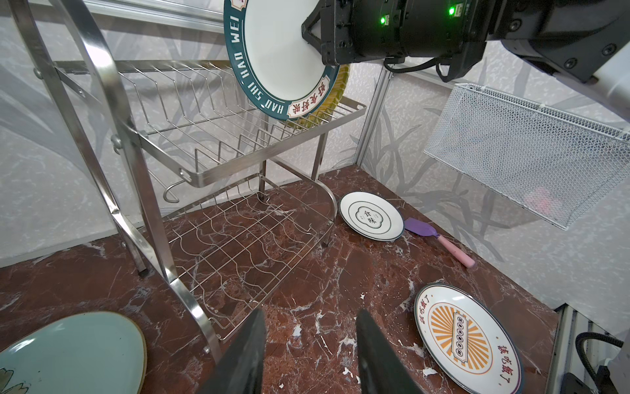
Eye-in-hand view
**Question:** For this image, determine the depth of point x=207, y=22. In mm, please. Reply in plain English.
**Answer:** Depth: 392 mm.

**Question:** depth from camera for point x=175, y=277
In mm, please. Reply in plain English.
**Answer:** That's 269 mm.

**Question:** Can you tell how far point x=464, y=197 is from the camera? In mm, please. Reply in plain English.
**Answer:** It's roughly 699 mm from the lens.

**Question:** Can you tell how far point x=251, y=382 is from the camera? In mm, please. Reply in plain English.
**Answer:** Depth: 75 mm.

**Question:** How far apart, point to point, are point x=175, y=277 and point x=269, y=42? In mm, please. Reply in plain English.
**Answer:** approx 330 mm

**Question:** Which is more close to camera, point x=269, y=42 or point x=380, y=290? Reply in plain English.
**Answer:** It's point x=269, y=42.

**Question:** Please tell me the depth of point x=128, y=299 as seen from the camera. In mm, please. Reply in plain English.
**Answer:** 386 mm, roughly.

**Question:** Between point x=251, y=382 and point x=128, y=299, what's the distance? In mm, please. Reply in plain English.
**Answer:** Close to 449 mm.

